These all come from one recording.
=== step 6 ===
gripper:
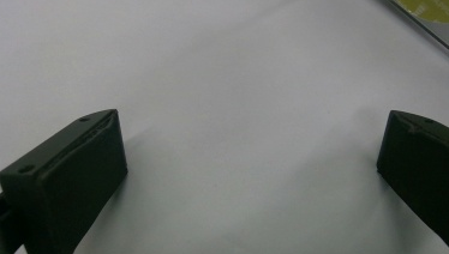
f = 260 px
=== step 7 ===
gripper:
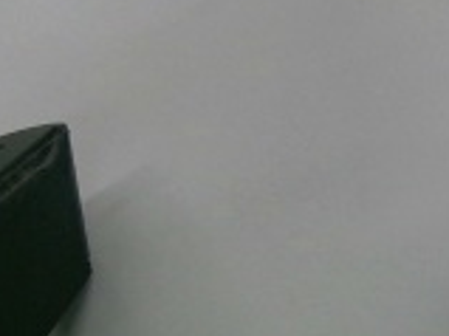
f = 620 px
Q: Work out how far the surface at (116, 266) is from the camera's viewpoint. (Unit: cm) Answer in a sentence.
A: The camera sees the surface at (116, 266) at a depth of 9.9 centimeters.
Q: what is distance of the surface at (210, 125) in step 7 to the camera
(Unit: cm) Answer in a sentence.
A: The range from the camera to the surface at (210, 125) in step 7 is 11.1 centimeters.
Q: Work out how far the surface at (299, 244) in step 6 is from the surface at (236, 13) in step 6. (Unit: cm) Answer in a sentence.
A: Going straight from the surface at (299, 244) in step 6 to the surface at (236, 13) in step 6 covers 10.6 centimeters.
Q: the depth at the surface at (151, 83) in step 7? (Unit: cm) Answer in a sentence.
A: Relative to the camera, the surface at (151, 83) in step 7 sits at a depth of 11.6 centimeters.
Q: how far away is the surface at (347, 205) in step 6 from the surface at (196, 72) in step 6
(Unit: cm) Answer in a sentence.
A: Taking depth into account, the surface at (196, 72) in step 6 and the surface at (347, 205) in step 6 are 8.1 centimeters apart.
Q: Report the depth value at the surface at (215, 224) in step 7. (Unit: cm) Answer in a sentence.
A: In camera coordinates, the surface at (215, 224) in step 7 has a depth of 10.5 centimeters.
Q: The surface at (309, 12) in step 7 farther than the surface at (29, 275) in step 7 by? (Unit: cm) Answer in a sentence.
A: Subtracting the depth of the surface at (29, 275) in step 7 from that of the surface at (309, 12) in step 7 gives 3.7 centimeters.
